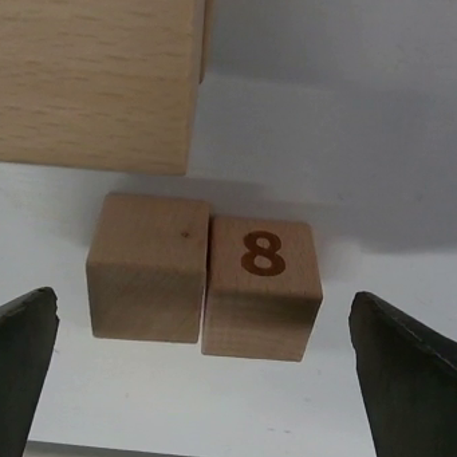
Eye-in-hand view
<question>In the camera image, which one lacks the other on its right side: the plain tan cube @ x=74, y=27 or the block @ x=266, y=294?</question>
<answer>The block</answer>
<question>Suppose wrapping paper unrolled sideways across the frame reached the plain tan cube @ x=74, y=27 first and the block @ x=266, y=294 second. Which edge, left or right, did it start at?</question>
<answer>Left</answer>
